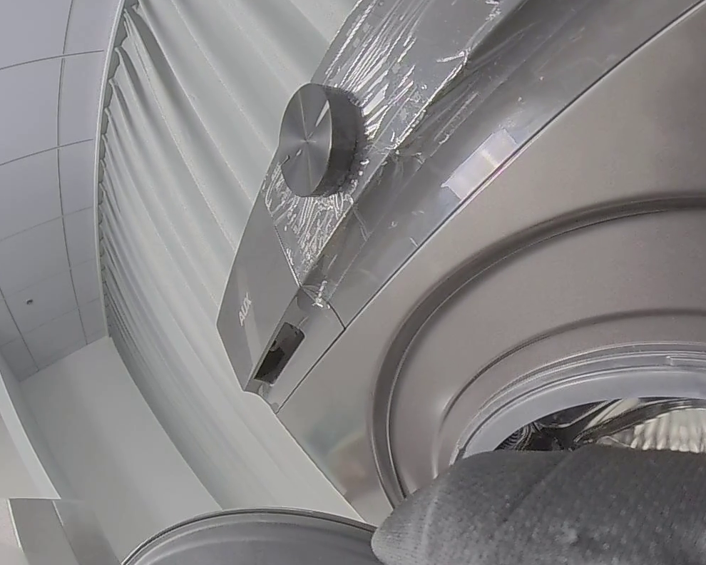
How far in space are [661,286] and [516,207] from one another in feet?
0.227

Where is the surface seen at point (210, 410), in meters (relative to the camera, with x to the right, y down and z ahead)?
(-0.945, 0.767, 2.332)

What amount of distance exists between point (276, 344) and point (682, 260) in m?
0.291

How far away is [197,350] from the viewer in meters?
2.082

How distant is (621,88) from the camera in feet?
0.330

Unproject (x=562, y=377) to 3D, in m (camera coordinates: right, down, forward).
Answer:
(0.099, 0.044, 0.155)

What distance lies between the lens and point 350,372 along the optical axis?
26.7cm

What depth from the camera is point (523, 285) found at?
160 mm

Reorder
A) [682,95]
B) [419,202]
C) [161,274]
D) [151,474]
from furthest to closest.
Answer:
[151,474] → [161,274] → [419,202] → [682,95]

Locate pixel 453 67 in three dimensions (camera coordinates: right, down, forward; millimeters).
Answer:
(34, -87, 138)

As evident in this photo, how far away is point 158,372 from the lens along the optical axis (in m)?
3.011

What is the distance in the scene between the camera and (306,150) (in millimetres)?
202

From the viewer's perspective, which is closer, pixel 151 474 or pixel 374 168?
pixel 374 168

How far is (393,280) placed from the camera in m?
0.205

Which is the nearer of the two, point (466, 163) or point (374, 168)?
point (466, 163)

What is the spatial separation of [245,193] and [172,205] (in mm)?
690

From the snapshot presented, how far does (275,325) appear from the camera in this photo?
296 mm

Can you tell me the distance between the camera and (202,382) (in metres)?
2.235

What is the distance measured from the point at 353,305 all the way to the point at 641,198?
170mm

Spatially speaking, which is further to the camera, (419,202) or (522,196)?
(419,202)

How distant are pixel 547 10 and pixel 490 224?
89 mm

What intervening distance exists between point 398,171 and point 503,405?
0.446 ft

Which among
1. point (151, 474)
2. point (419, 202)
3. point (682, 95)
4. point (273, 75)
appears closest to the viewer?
point (682, 95)
